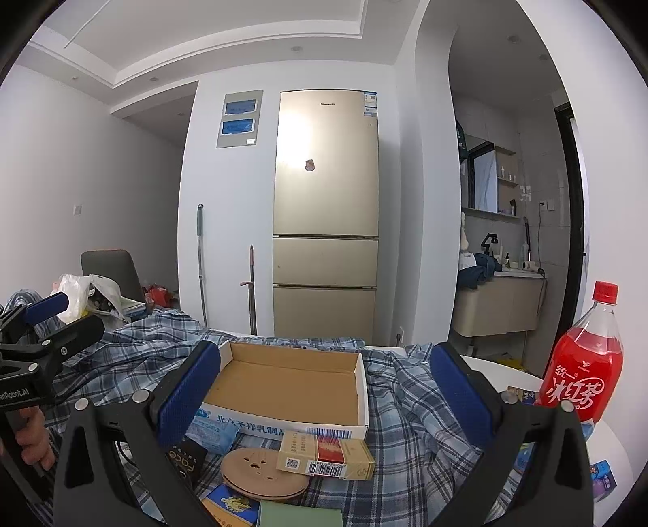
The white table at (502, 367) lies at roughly 38cm from the camera.
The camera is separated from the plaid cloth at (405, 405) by 29cm.
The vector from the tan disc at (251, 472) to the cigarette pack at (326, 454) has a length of 7cm.
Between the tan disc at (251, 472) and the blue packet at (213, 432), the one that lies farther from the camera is the blue packet.
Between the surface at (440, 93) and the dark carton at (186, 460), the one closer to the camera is the dark carton at (186, 460).
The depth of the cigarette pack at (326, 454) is 18cm.
